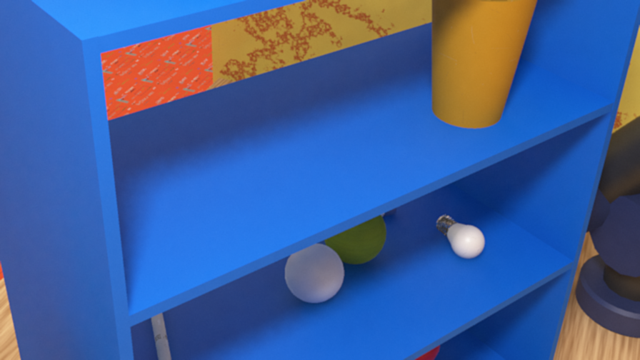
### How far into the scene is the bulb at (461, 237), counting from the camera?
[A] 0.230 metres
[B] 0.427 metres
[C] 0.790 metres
[C]

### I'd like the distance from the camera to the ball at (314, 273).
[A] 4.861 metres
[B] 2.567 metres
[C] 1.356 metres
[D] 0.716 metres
[D]

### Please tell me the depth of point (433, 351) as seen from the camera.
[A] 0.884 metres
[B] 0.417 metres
[A]

